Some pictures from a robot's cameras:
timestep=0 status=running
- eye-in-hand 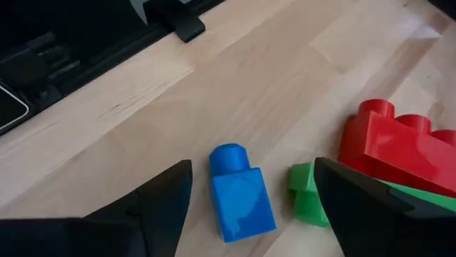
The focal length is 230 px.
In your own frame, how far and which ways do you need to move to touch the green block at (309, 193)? Using the gripper's own axes, the move from the fingertips to the green block at (309, 193) is 4.4 cm to the right, 3.8 cm down and 3.3 cm forward.
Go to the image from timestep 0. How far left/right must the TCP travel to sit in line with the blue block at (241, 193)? The left/right displacement of the blue block at (241, 193) relative to the tool tip is 0.3 cm to the left.
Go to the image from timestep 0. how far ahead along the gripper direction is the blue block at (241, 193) In the gripper's forward direction, the gap from the tips to the blue block at (241, 193) measures 2.4 cm.
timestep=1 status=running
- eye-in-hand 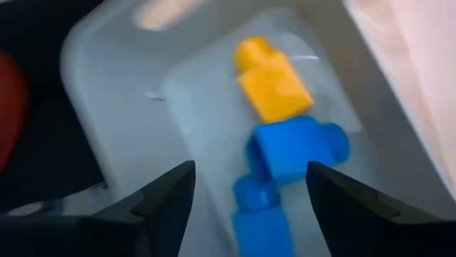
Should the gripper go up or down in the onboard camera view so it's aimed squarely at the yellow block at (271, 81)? To point right at the yellow block at (271, 81), the image-frame shift for the gripper is up.
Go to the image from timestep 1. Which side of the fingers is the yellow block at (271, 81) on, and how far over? The lateral offset of the yellow block at (271, 81) from the gripper fingertips is 1.5 cm to the right.
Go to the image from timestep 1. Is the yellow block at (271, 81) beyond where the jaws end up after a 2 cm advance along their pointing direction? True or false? true
